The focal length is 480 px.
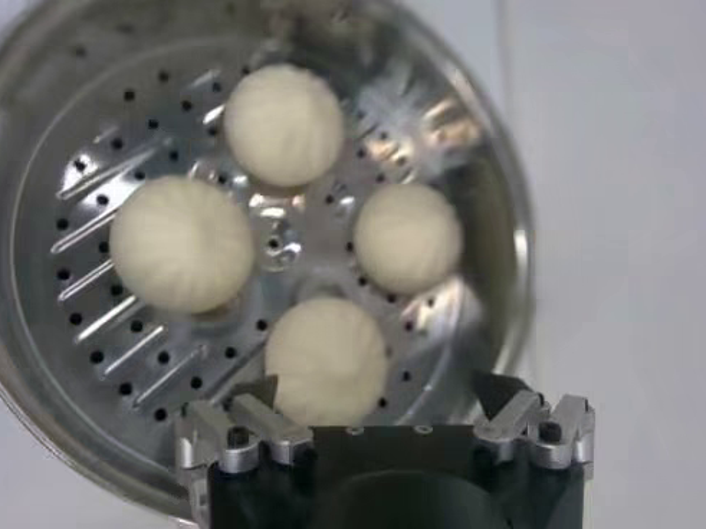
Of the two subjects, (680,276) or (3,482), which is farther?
(680,276)

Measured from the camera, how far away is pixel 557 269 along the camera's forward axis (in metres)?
0.51

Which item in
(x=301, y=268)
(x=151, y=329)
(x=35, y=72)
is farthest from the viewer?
(x=301, y=268)

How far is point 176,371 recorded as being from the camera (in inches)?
10.57

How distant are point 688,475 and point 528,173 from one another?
35.3cm

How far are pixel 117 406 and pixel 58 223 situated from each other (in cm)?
10.6

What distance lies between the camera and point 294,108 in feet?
0.92

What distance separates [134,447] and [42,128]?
0.593 ft

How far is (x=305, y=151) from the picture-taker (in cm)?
29.9

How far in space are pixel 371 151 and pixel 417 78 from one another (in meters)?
0.06

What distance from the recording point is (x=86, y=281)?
261mm

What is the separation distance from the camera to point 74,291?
25.7 centimetres

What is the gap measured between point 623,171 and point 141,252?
1.486ft

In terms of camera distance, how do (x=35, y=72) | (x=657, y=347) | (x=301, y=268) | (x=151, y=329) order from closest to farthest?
(x=35, y=72), (x=151, y=329), (x=301, y=268), (x=657, y=347)

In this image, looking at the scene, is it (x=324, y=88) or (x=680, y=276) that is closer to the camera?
(x=324, y=88)

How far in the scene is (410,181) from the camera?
0.35 m

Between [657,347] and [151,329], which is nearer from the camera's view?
[151,329]

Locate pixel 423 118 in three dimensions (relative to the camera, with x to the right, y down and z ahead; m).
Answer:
(0.050, -0.104, 0.340)

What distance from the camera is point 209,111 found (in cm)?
31.0

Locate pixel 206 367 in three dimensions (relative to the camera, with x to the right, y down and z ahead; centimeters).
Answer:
(-8.6, 6.0, 27.6)

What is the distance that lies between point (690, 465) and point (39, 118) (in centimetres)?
53.9

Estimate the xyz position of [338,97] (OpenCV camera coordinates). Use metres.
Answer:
(-0.010, -0.122, 0.348)

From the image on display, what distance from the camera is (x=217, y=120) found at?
31.1cm
